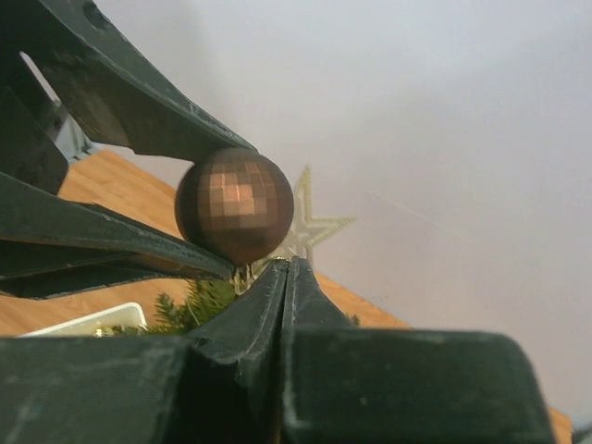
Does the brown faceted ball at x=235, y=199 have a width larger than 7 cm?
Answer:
Nope.
